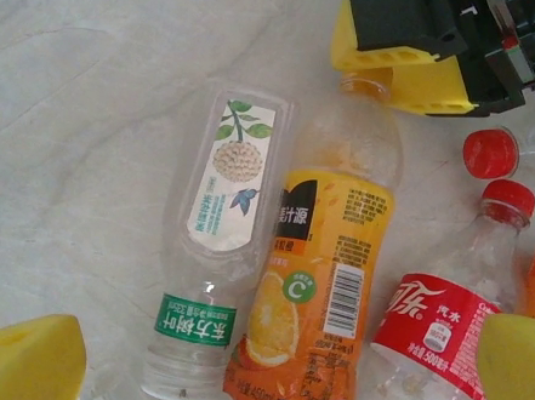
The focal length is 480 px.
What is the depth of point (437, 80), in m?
0.270
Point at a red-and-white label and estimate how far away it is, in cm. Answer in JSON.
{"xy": [433, 321], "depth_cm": 23.7}
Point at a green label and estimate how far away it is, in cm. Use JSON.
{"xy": [188, 321], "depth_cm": 22.7}
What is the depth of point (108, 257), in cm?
27.5
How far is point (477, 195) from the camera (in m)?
0.314
